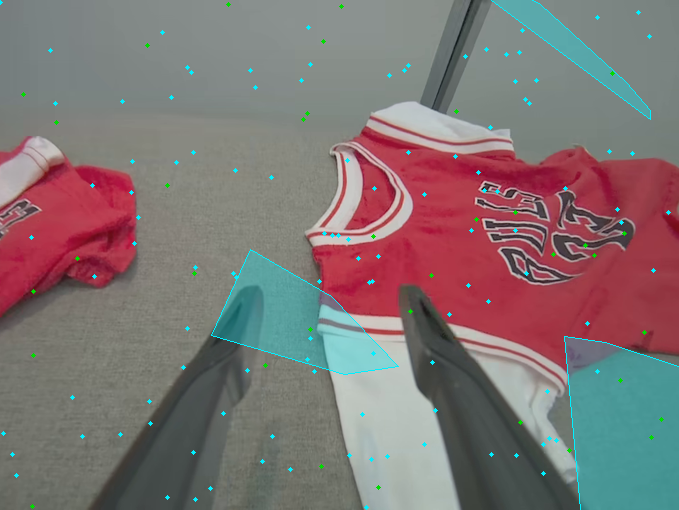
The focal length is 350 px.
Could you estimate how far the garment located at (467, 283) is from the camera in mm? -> about 243 mm
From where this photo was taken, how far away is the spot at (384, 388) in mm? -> about 195 mm
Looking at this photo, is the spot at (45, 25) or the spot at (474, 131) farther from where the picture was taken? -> the spot at (45, 25)
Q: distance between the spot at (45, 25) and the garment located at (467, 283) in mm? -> about 674 mm
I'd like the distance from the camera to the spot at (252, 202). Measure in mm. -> about 282 mm
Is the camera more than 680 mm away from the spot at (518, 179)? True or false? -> false
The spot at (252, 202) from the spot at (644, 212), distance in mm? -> about 364 mm
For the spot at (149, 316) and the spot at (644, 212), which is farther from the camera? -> the spot at (644, 212)
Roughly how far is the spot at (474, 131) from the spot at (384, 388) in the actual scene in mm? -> about 293 mm
